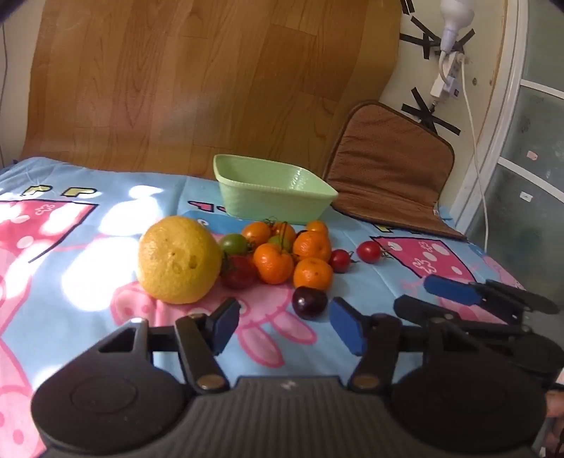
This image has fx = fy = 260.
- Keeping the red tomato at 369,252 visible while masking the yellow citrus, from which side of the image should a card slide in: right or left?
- Left.
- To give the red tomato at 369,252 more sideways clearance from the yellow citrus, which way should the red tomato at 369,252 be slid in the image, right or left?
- Right.
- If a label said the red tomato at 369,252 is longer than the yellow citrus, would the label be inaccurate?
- Yes.
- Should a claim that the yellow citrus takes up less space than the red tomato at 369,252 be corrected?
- Yes.
